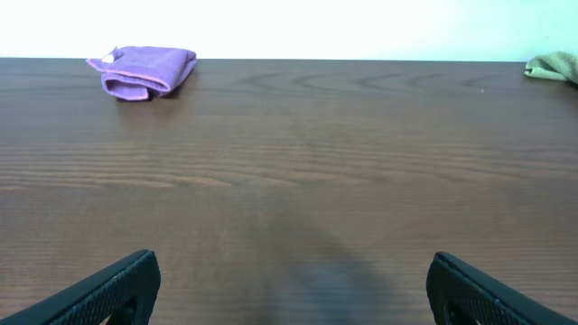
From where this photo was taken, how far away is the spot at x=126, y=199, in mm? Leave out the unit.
303
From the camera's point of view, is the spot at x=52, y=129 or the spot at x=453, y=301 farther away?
spot at x=52, y=129
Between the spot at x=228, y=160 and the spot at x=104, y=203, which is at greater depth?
spot at x=228, y=160
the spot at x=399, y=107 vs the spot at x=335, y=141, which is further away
spot at x=399, y=107
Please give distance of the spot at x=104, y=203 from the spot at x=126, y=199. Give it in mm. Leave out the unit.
22
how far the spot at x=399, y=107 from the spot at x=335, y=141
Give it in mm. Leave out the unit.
144
